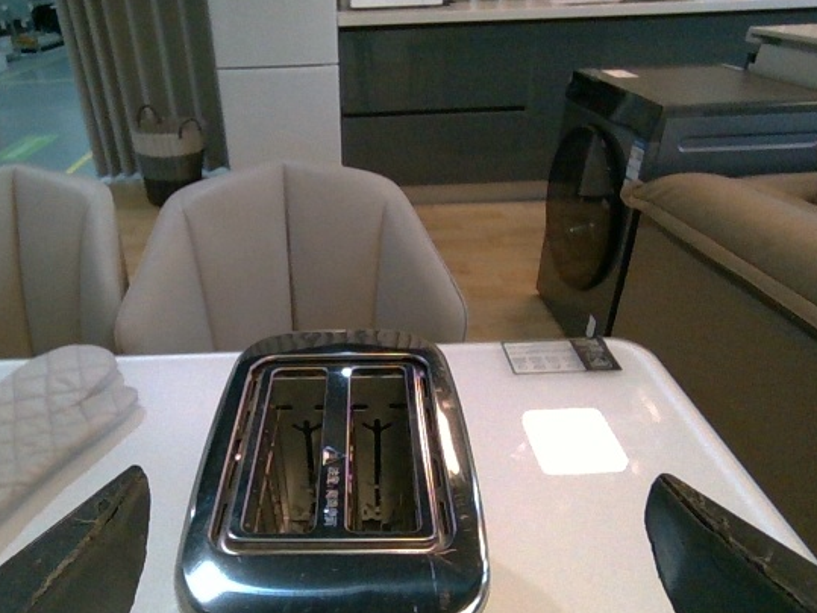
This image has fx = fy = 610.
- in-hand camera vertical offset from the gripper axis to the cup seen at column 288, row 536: not in view
